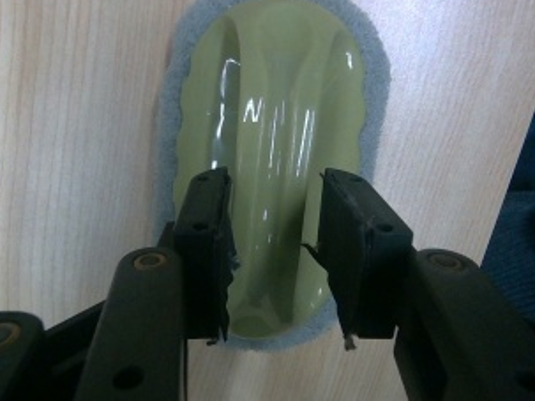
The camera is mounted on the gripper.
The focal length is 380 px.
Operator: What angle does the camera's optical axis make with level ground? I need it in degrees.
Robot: 77
